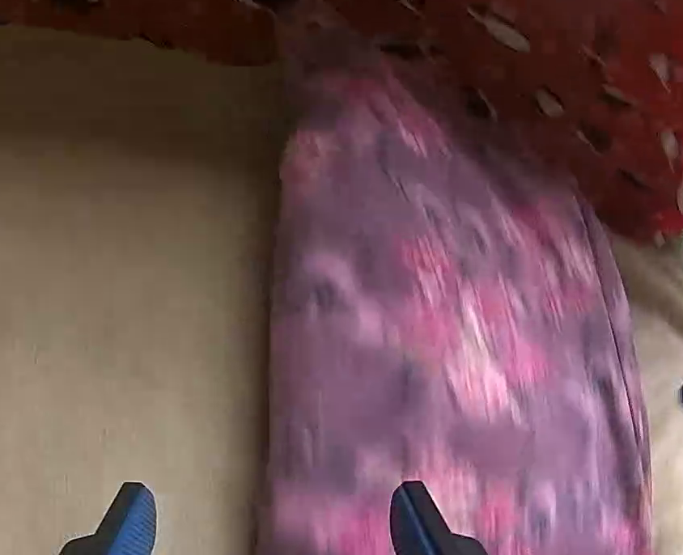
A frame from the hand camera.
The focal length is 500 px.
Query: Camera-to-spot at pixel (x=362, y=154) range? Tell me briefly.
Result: Somewhere near 22.1 centimeters.
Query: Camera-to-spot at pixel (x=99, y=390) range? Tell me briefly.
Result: Somewhere near 15.4 centimeters.
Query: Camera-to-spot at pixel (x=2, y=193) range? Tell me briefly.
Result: Somewhere near 17.0 centimeters.
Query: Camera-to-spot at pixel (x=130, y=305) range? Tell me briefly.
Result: Somewhere near 17.4 centimeters.
